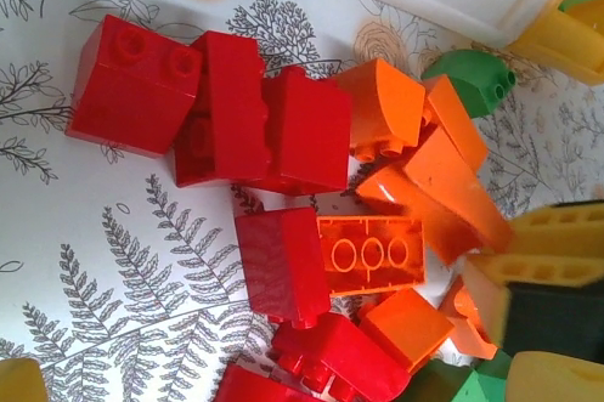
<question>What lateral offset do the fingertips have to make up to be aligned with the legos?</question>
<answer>Right 0.5 centimetres.</answer>
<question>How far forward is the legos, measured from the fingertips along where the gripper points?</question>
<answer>6.8 centimetres.</answer>
